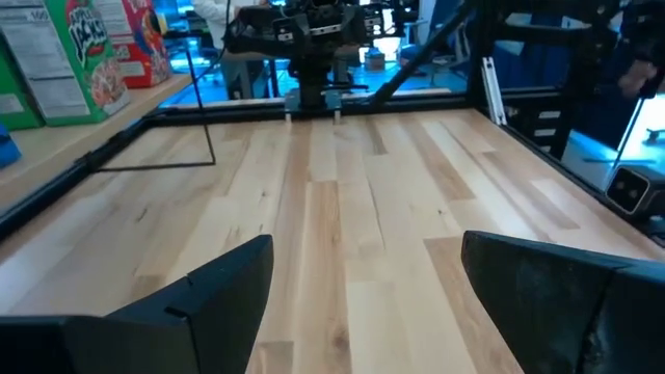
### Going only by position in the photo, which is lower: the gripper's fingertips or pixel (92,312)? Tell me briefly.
Pixel (92,312) is lower in the photo.

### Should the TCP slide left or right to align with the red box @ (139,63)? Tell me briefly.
I'm going with left.

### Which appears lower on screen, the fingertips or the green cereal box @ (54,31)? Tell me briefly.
In the 2D image, the fingertips appear lower than the green cereal box @ (54,31).

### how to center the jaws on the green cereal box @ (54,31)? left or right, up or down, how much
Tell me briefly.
Shift it 22.6 cm to the left and 8.3 cm up.

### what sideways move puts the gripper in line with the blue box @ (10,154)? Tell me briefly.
Maybe 22.7 cm to the left.

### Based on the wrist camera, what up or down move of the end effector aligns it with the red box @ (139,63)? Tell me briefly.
The red box @ (139,63) is 6.2 cm up.

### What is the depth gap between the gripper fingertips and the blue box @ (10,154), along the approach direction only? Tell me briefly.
Approximately 11.9 cm.

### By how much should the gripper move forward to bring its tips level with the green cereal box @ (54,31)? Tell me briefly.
Looks like 18.4 cm.

